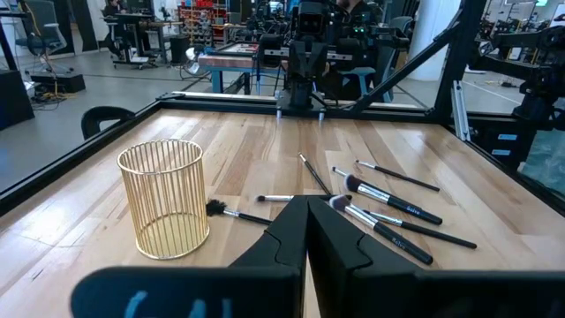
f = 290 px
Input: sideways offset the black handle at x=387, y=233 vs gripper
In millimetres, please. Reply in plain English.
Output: About 108mm right, I think.
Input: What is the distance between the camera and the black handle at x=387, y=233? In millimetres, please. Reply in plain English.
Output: Roughly 330mm.
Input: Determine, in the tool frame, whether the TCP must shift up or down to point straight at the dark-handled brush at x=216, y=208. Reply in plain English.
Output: The gripper should go down.
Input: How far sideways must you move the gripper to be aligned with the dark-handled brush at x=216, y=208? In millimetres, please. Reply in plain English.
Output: 96mm left.
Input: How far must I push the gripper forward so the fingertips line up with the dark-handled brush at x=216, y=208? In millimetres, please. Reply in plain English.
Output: 222mm ahead.
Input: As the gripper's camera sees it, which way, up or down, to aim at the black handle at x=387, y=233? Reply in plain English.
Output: It's down.
